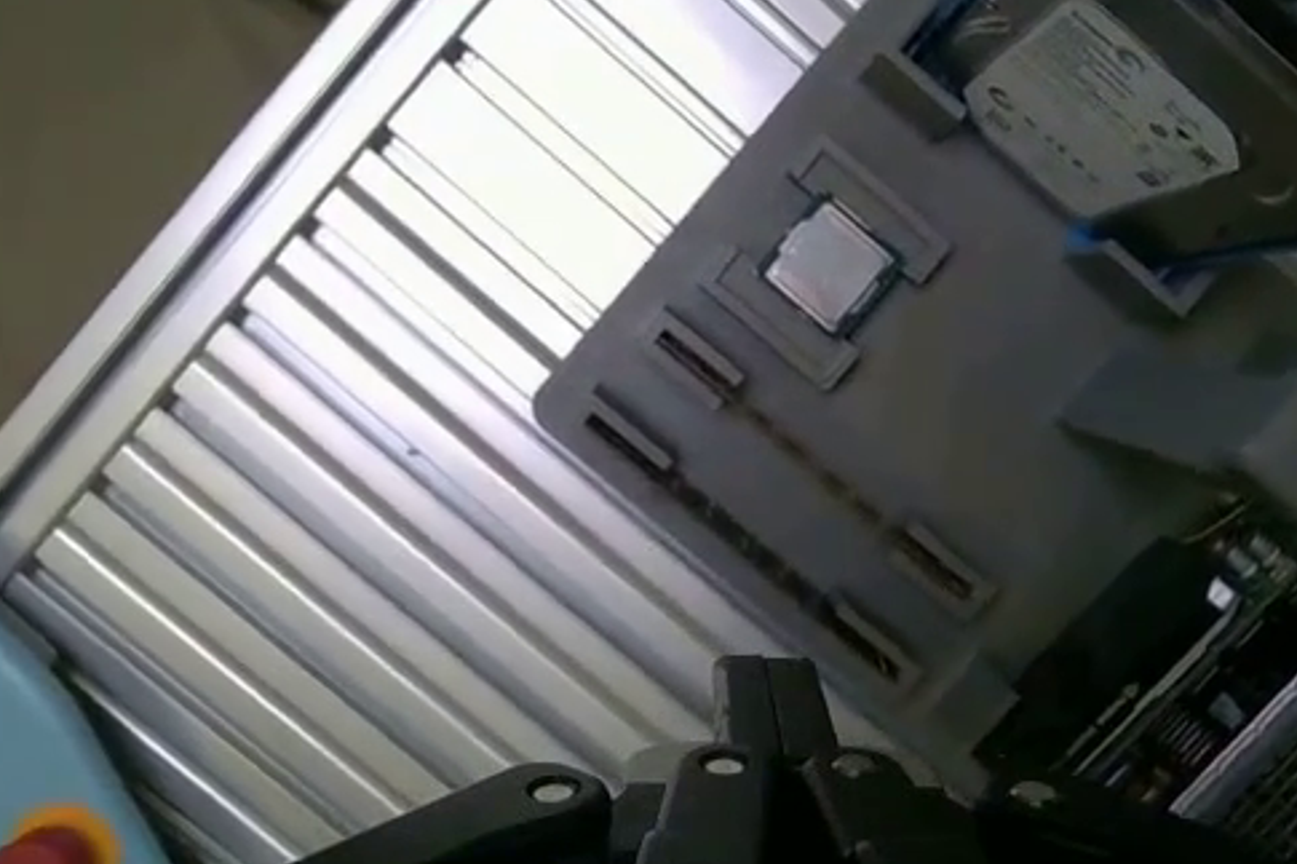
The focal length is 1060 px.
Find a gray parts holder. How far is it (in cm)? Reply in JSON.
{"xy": [827, 389], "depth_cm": 35.6}
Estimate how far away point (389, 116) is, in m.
0.36
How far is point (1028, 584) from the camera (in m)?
0.37
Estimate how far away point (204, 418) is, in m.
0.37
